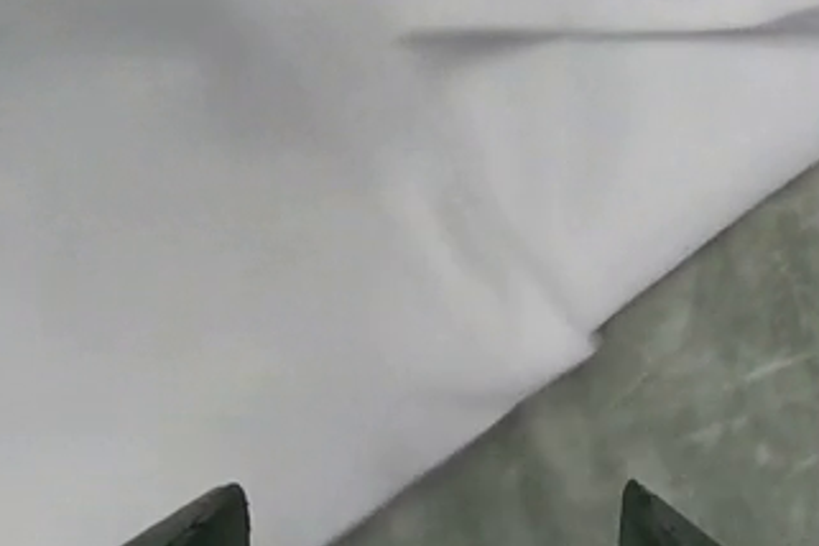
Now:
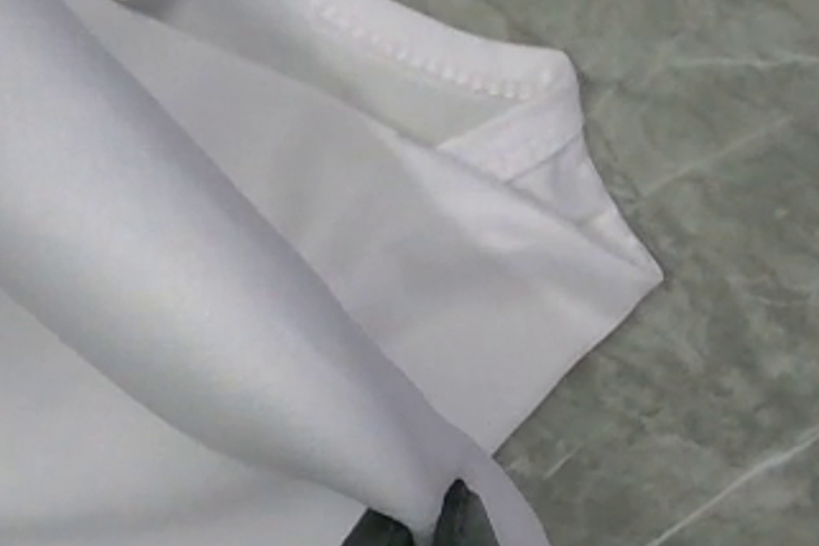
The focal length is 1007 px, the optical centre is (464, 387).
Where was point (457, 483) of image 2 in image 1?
on the gripper
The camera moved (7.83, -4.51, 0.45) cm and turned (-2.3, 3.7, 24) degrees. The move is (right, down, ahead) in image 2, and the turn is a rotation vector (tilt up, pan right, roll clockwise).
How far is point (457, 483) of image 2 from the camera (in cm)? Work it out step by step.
Same point in image 1: it moves with the camera, so can't triangulate
Depth ≈ 14.7 cm
